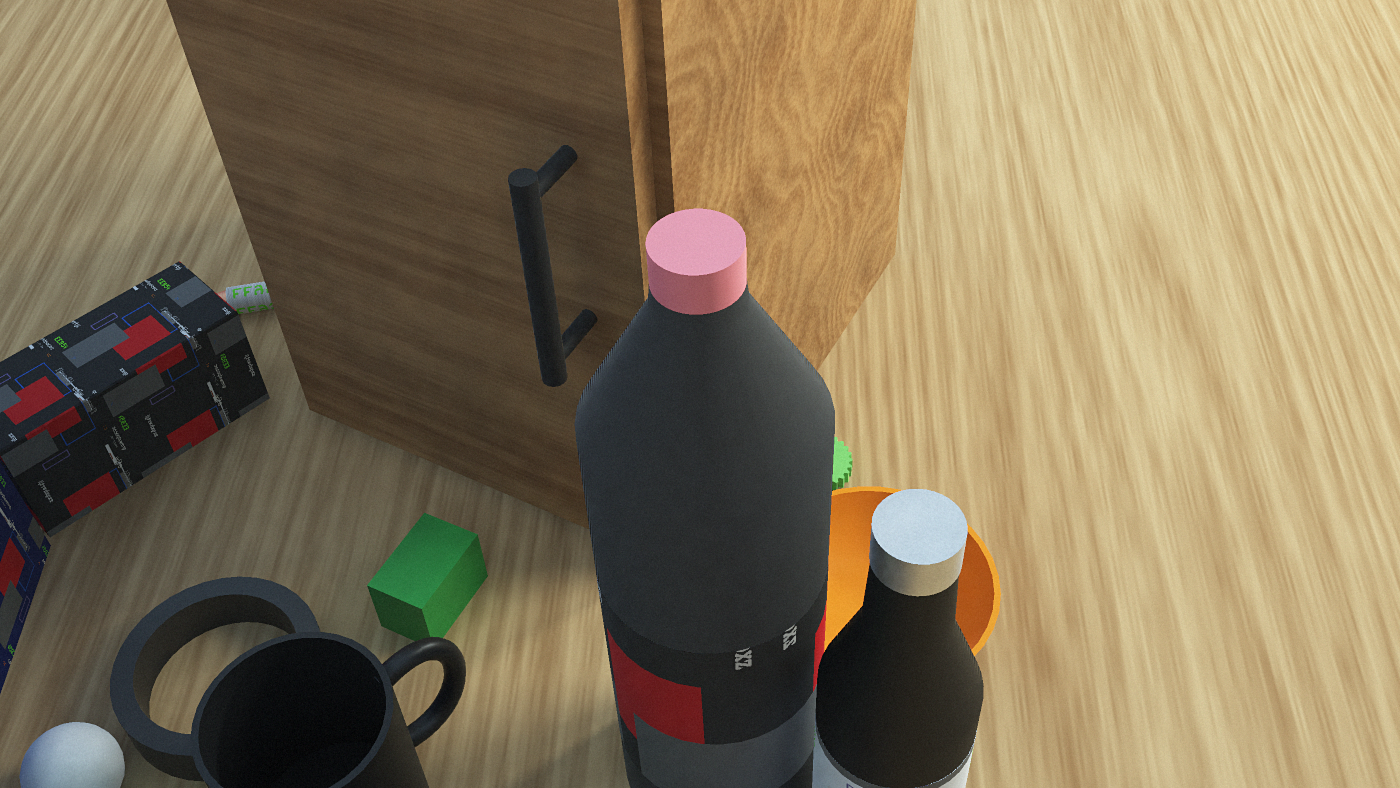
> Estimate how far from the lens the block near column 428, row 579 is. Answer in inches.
27.1
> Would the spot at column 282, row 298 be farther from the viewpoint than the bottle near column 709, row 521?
yep
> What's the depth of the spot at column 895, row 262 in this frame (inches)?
34.6
